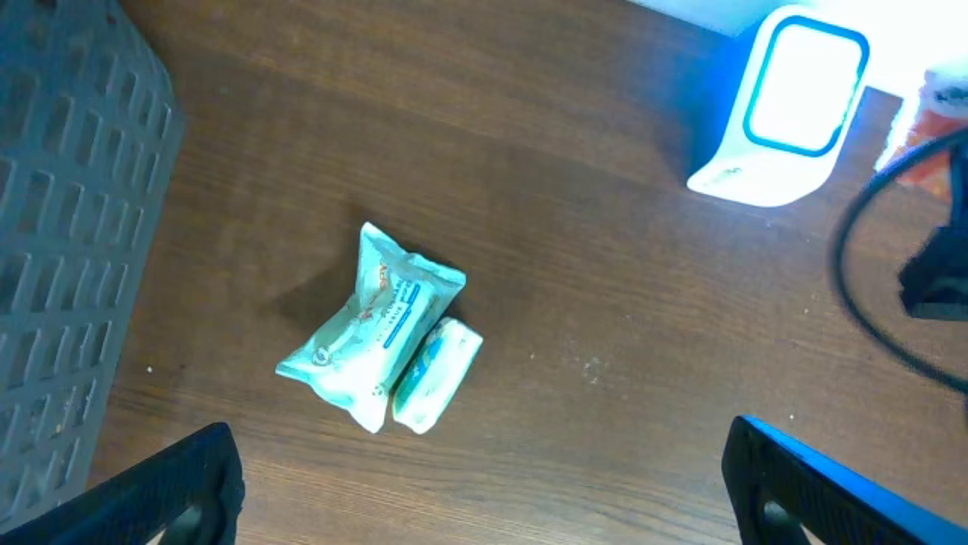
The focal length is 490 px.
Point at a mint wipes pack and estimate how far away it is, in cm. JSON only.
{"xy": [354, 356], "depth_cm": 31.9}
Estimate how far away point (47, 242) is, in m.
0.226
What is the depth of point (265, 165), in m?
0.363
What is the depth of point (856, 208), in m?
0.429
